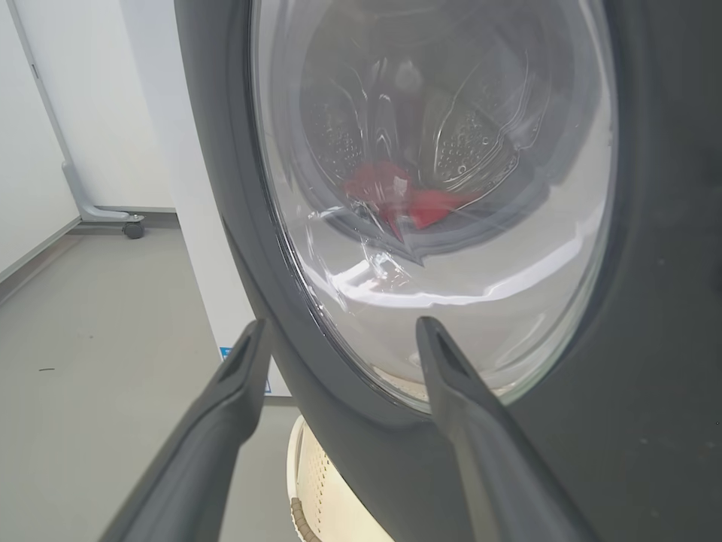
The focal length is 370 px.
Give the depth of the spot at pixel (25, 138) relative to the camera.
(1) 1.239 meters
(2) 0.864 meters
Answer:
(2) 0.864 meters
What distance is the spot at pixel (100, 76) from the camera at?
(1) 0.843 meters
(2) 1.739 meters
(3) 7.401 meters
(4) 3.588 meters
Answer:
(1) 0.843 meters
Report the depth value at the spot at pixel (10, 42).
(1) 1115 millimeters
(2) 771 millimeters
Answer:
(2) 771 millimeters
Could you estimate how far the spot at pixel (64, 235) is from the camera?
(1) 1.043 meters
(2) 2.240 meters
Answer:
(1) 1.043 meters
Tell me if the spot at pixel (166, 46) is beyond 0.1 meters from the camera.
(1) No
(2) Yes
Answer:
(2) Yes
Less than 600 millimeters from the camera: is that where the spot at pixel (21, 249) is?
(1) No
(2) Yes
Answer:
(1) No
